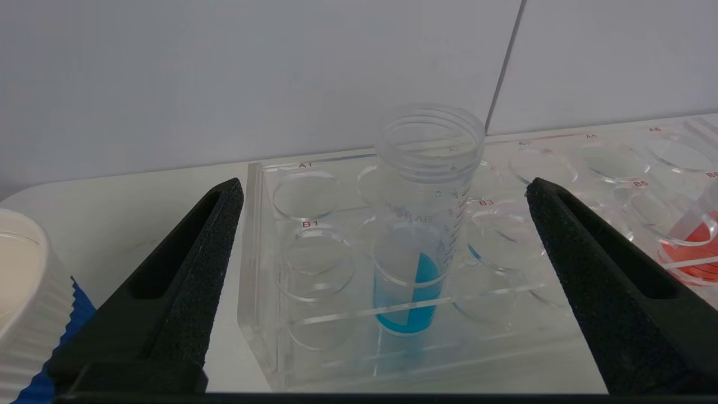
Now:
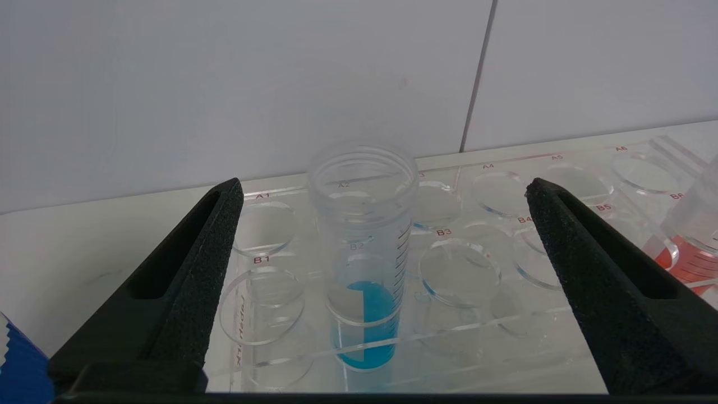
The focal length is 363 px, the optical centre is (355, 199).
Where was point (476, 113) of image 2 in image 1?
[512, 89]
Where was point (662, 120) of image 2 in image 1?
[699, 102]
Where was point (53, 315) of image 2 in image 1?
[102, 273]
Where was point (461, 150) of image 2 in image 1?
[494, 127]
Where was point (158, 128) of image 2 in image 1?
[199, 95]
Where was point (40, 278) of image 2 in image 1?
[87, 238]
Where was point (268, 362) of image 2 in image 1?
[312, 322]
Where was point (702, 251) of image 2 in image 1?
out of view
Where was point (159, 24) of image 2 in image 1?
out of view
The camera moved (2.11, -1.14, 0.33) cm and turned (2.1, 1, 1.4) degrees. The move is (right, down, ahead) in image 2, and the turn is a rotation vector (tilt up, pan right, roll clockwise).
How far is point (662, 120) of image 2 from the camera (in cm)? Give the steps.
Same point in image 1: (699, 102)
Lens distortion: small
Corrected for the turn = (699, 102) rotated by (-2.1, -1, -1.4) degrees = (682, 109)
Parallax in x = 682 - 662 = 20 px
Pixels from centre = 682 - 355 = 327 px
Depth = (focal length · move right - pixels from centre · move ahead) / parallax = (363 · 2.11 - 327 · 0.33) / 20 = (765.93 - 107.91) / 20 = 658.02 / 20 = 32.9 cm
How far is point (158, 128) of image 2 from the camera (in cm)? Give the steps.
Same point in image 1: (199, 95)
Lens distortion: small
Corrected for the turn = (199, 95) rotated by (-2.1, -1, -1.4) degrees = (191, 112)
Parallax in x = 191 - 158 = 33 px
Pixels from centre = 191 - 355 = -164 px
Depth = (focal length · move right - pixels from centre · move ahead) / parallax = (363 · 2.11 - (-164) · 0.33) / 33 = (765.93 - (-54.12)) / 33 = 820.05 / 33 = 24.8 cm
